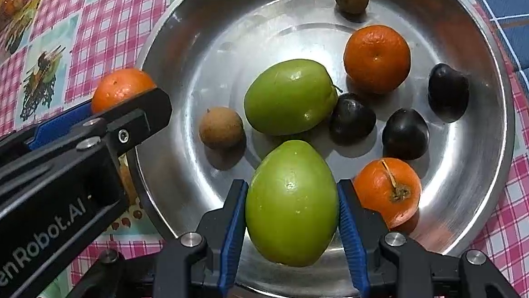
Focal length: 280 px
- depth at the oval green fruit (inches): 4
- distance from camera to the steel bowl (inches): 7
